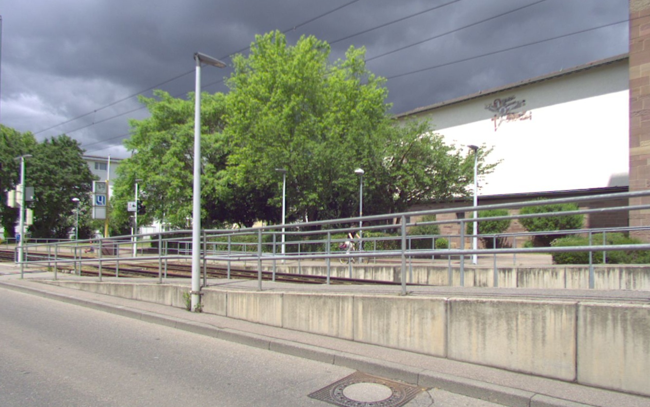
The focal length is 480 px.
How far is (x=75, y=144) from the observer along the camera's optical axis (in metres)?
54.3

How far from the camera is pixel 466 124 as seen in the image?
47.8 metres

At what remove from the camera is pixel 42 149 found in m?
52.5

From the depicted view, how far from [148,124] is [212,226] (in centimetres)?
786

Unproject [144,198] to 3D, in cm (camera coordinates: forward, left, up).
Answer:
(3221, 1214, 32)

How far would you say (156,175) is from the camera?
1118 inches

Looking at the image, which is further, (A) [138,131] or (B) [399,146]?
(A) [138,131]

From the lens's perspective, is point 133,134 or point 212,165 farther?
point 212,165

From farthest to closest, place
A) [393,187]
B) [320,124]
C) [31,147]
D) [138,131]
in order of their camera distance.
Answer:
1. [31,147]
2. [138,131]
3. [320,124]
4. [393,187]

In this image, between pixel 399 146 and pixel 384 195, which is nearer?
pixel 399 146

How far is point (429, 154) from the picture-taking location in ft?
73.1

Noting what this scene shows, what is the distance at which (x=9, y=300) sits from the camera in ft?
34.5

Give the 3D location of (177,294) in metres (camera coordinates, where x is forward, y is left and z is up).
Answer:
(7.99, 2.47, -1.48)

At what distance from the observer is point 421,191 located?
23.4 meters

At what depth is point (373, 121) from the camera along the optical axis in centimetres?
2724

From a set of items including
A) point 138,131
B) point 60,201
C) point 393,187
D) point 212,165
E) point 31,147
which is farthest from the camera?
point 31,147

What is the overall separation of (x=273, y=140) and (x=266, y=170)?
3.83 m

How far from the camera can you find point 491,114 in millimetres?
45481

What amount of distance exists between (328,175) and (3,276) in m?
13.5

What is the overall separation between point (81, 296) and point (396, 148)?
15868mm

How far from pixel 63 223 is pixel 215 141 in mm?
29704

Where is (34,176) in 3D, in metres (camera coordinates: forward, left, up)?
(49.62, 30.20, 2.76)

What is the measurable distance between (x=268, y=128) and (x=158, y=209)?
9.01 m
